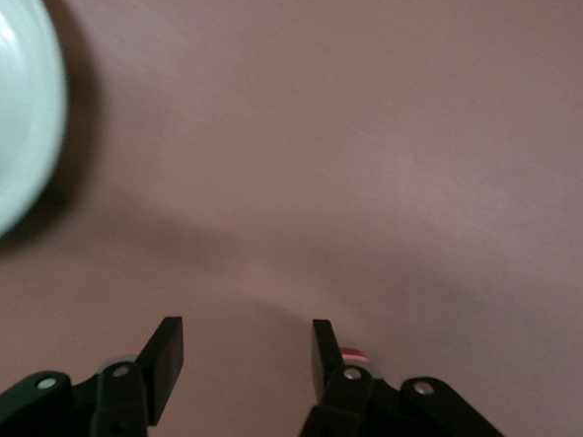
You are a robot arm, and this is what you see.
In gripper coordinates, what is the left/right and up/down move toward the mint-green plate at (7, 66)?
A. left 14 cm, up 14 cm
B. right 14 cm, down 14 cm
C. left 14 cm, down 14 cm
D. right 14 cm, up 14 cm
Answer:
A
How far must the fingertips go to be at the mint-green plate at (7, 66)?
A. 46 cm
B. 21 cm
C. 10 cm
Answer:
B
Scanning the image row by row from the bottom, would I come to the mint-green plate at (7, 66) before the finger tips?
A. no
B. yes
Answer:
A
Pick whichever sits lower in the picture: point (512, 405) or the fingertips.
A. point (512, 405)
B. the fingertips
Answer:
A
